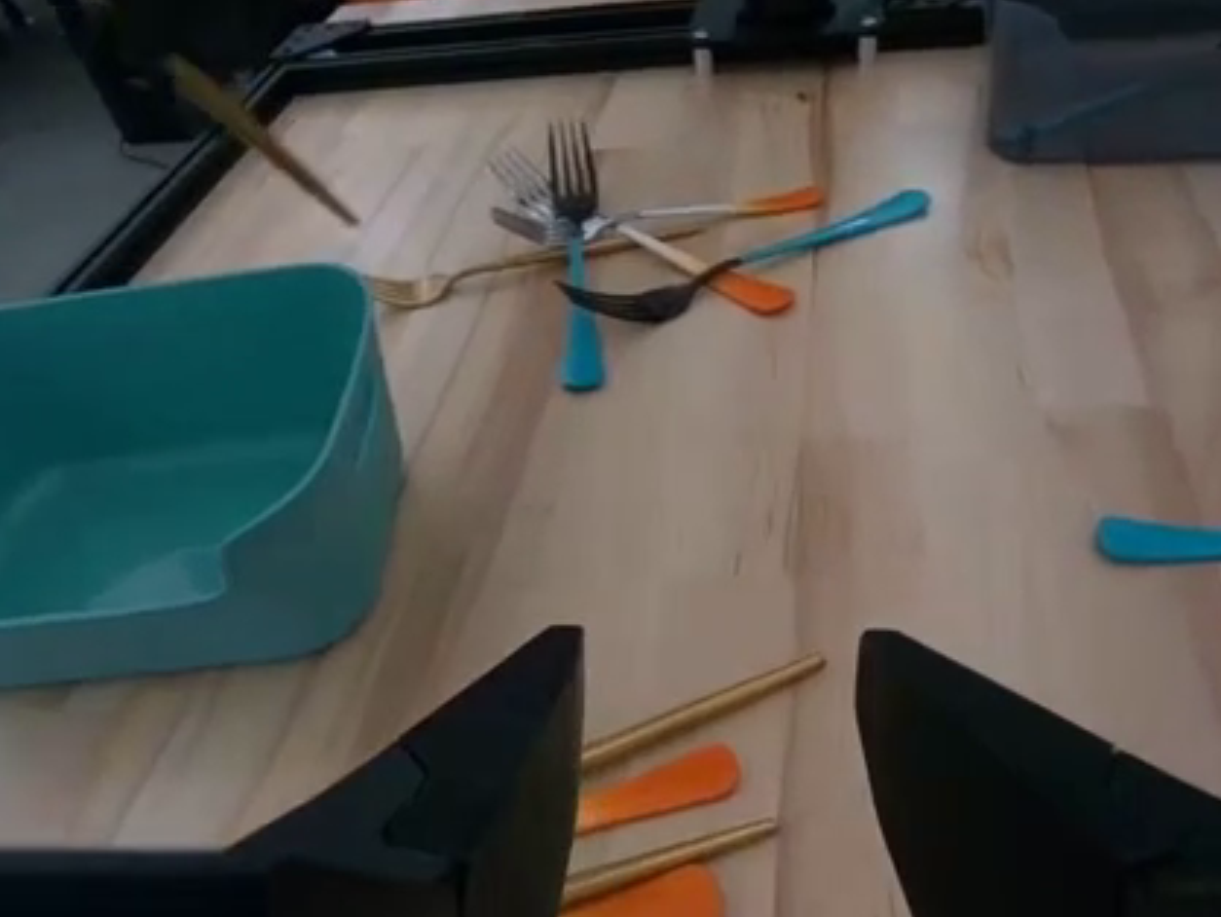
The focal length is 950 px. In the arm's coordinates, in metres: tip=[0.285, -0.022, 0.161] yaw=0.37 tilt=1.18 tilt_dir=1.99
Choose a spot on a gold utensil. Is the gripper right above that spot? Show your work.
Gold utensil: pixel (594, 883)
Spot straight below the gripper: below the picture
Error right in the picture ≈ -0.043 m
Error up in the picture ≈ 0.057 m
Picture right, in the arm's axes = (cos(yaw), sin(yaw)) = (cos(0.37), sin(0.37)) = (0.932, 0.362)
Picture up, in the arm's axes = (-sin(yaw), cos(yaw)) = (-0.362, 0.932)
Move = error right × picture right + error up × picture up = -0.043 × (0.932, 0.362) + 0.057 × (-0.362, 0.932) = (-0.061, 0.038) m
New position = tip + move = (0.285, -0.022) + (-0.061, 0.038) = (0.224, 0.016) m
Distance to move = √((-0.061)² + 0.038²) = 0.072 m
Lined up (within 0.02 m)? 0.072 ≥ 0.02, so no
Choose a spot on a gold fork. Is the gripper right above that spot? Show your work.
Gold fork: pixel (425, 290)
Spot straight below the gripper: below the picture
Error right in the picture ≈ -0.142 m
Error up in the picture ≈ 0.366 m
Picture right, in the arm's axes = (cos(yaw), sin(yaw)) = (cos(0.37), sin(0.37)) = (0.932, 0.362)
Picture up, in the arm's axes = (-sin(yaw), cos(yaw)) = (-0.362, 0.932)
Move = error right × picture right + error up × picture up = -0.142 × (0.932, 0.362) + 0.366 × (-0.362, 0.932) = (-0.265, 0.290) m
New position = tip + move = (0.285, -0.022) + (-0.265, 0.290) = (0.020, 0.268) m
Distance to move = √((-0.265)² + 0.290²) = 0.393 m
Lined up (within 0.02 m)? 0.393 ≥ 0.02, so no
